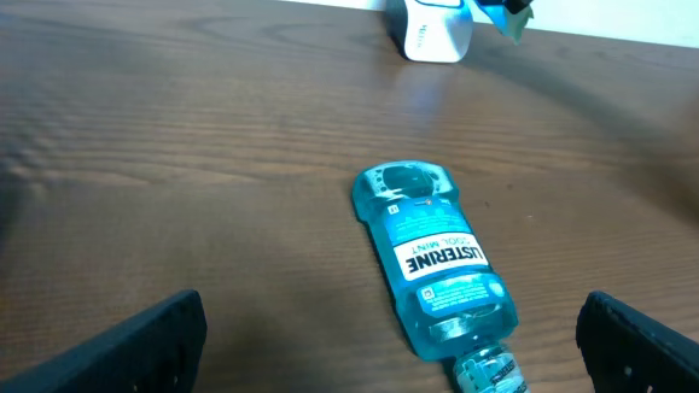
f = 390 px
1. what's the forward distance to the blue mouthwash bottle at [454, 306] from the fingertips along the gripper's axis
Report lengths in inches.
3.5 inches
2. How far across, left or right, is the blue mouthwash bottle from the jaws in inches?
1.4 inches right
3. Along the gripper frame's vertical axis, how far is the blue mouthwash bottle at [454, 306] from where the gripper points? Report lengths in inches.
3.3 inches down
